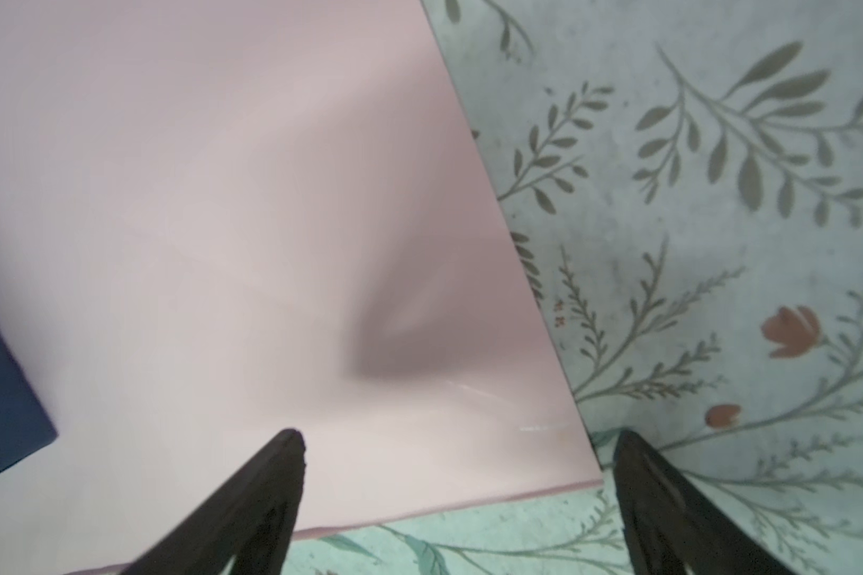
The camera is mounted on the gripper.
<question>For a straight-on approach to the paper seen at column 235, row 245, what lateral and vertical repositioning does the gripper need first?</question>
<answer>Left by 74mm and up by 38mm.</answer>
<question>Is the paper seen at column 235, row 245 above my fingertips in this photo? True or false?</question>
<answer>True.</answer>
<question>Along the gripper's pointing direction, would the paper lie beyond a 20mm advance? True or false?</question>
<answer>True.</answer>
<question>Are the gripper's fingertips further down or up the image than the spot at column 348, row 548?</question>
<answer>Up.</answer>
